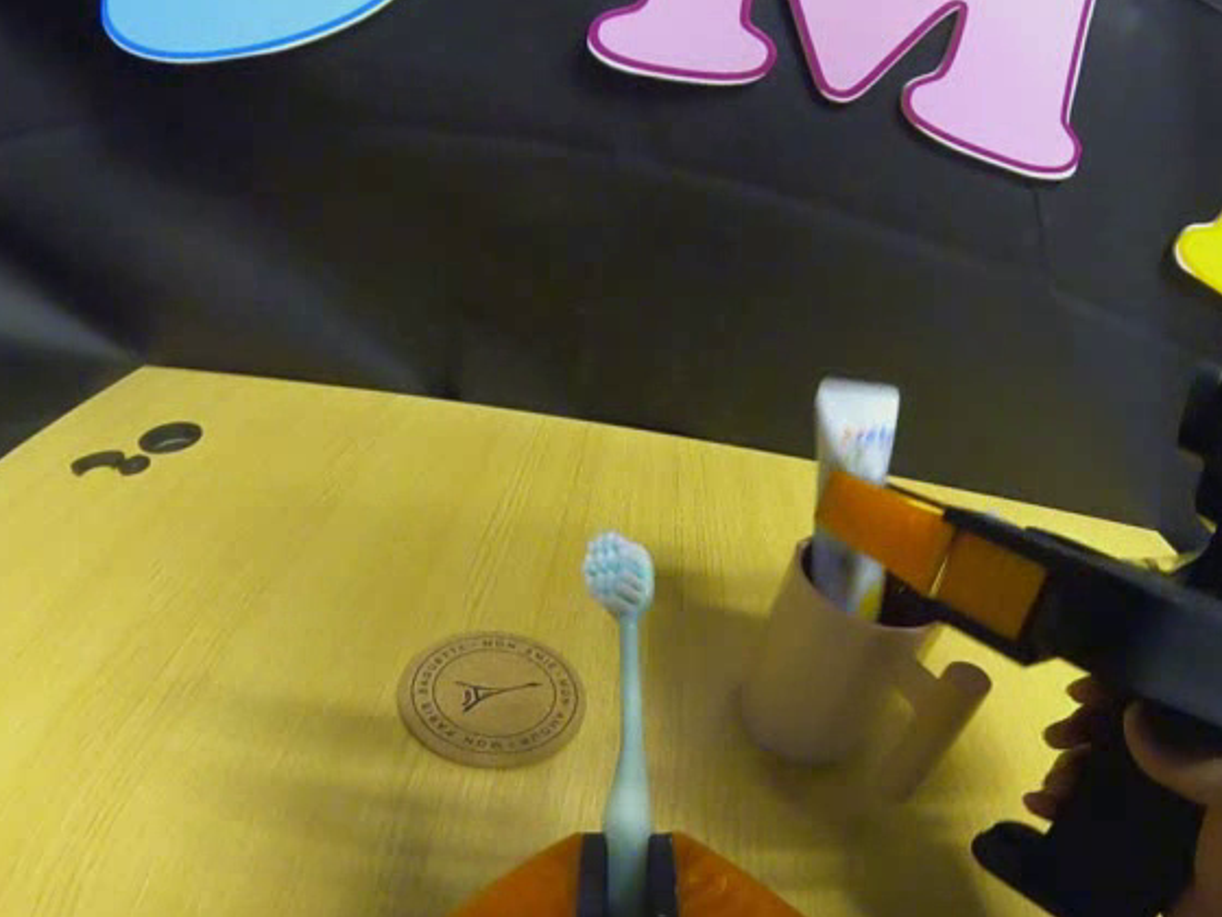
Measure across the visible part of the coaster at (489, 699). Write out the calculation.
True size ≈ 9.2 cm
Opposite edges: (396, 699), (585, 699)
Size in the image = 585 - 396 = 189 px
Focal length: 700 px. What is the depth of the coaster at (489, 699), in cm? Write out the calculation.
Depth = focal length · true size / size in the image = 700 · 9.2 / 189 = 34.1 cm
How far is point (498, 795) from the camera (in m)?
0.275
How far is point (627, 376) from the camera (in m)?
0.554
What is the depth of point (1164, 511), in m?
0.574
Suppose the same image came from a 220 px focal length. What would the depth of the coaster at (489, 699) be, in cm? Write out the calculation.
Depth = focal length · true size / size in the image = 220 · 9.2 / 189 = 10.7 cm
